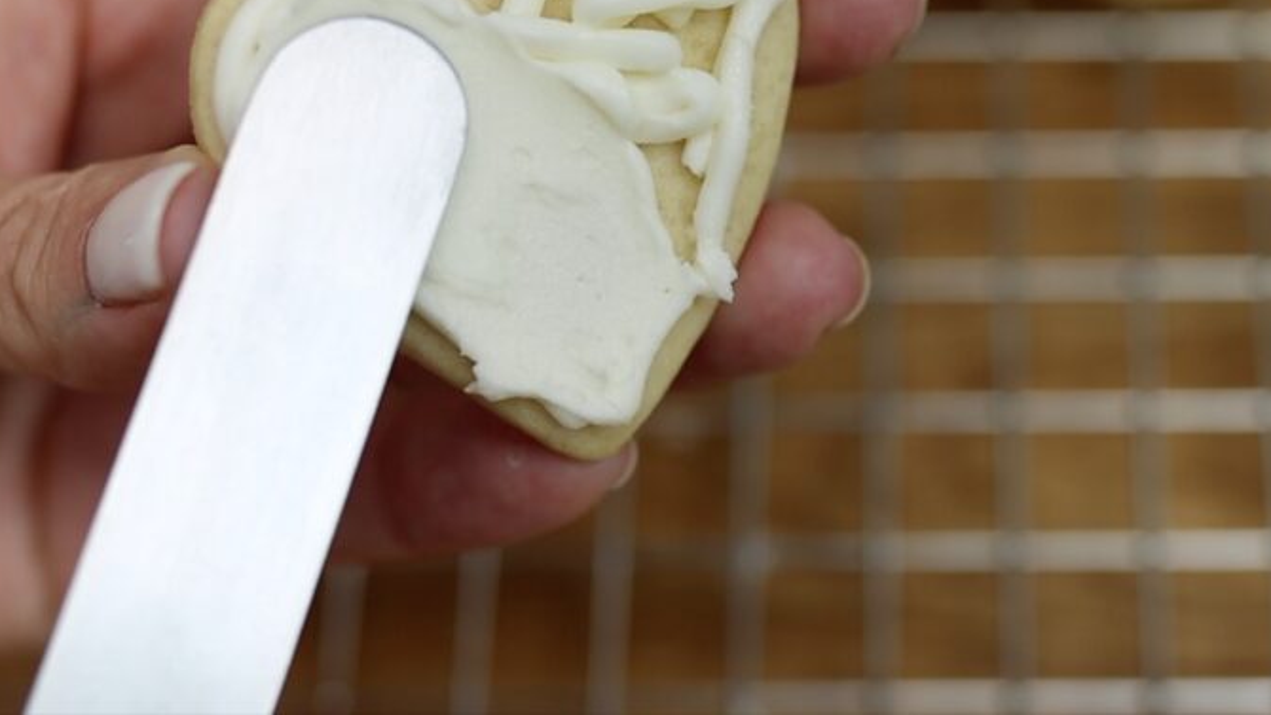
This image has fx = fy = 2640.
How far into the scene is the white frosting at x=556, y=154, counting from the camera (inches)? I'd estimate 9.7 inches.
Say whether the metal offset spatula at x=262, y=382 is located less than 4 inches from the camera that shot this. No
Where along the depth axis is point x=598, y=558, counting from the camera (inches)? Point x=598, y=558 sits about 14.8 inches away.
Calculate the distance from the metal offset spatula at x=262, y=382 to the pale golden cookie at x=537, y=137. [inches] 1.4 inches or so.
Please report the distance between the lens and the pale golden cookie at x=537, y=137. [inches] The camera is 9.6 inches from the pale golden cookie at x=537, y=137.
